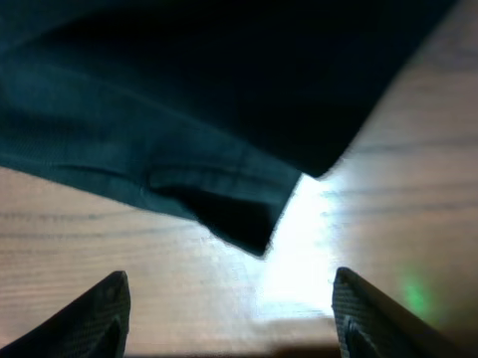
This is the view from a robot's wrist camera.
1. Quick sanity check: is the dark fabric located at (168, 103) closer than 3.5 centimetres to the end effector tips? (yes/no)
no
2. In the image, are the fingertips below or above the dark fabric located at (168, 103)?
below
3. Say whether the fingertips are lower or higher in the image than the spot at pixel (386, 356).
higher
